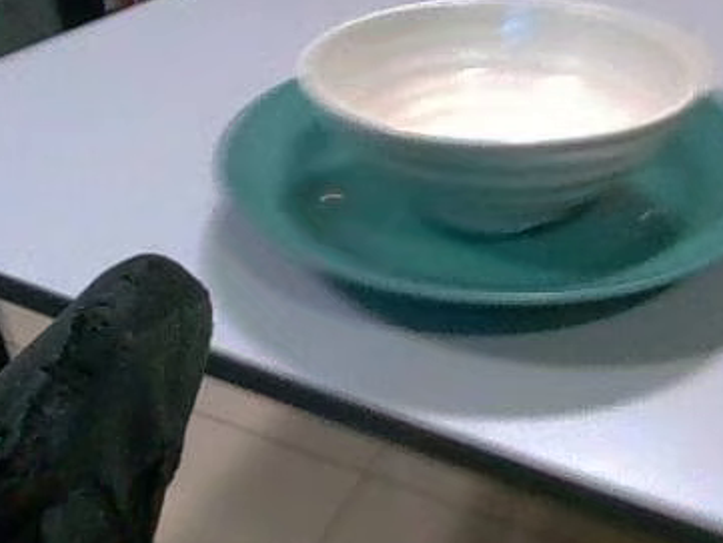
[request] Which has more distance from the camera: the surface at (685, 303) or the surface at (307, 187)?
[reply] the surface at (307, 187)
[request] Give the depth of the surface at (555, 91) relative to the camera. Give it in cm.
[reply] 32.6 centimetres
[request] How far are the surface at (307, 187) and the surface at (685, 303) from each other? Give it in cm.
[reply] 15.3 centimetres
